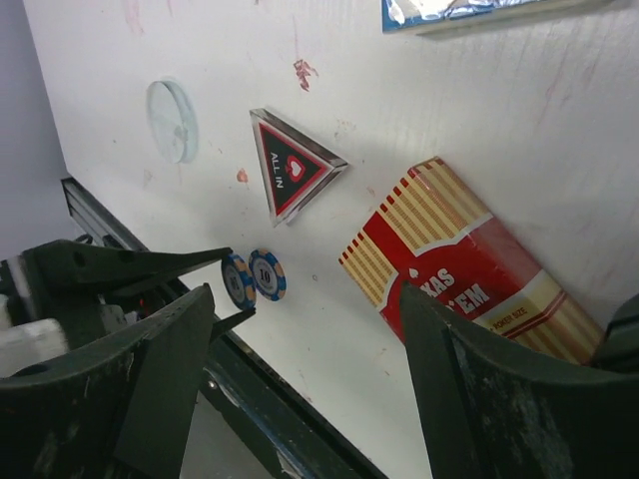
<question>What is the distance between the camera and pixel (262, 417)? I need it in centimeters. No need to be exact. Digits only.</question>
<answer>37</answer>
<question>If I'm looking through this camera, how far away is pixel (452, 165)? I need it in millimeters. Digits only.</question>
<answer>155</answer>
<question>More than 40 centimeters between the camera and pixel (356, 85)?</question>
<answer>No.</answer>
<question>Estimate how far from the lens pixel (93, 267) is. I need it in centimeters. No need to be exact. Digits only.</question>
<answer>18</answer>
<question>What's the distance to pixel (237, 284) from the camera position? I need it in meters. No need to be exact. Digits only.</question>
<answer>0.26</answer>
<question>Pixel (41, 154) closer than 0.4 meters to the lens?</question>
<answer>No.</answer>
